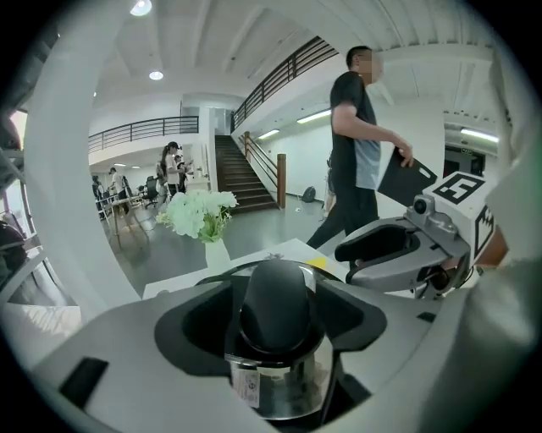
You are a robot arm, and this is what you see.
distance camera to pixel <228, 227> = 7.2 feet
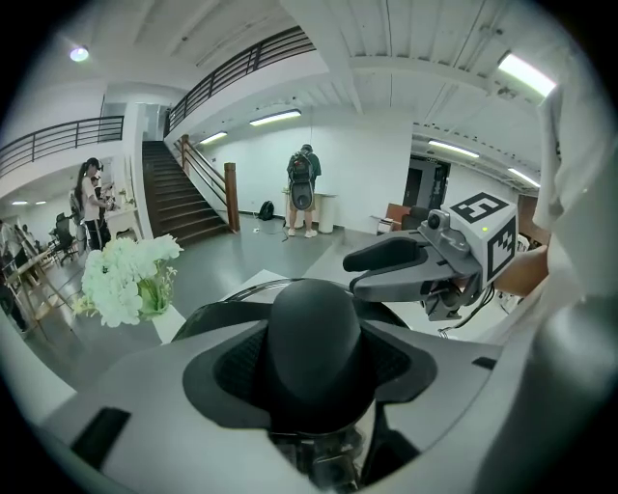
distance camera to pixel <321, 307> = 0.3 feet
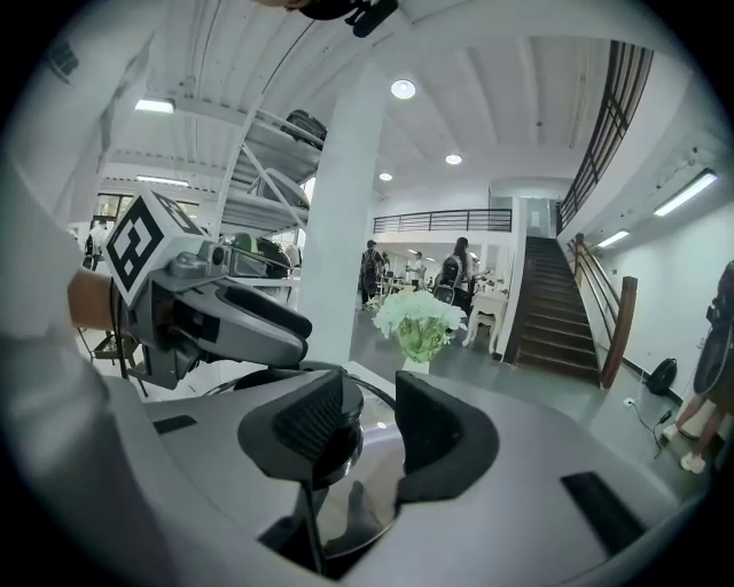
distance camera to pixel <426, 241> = 22.1 feet
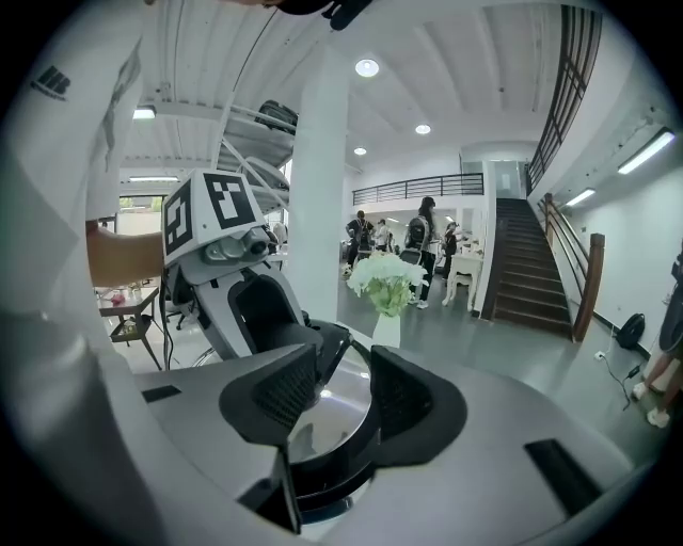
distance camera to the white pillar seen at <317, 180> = 2.8 feet
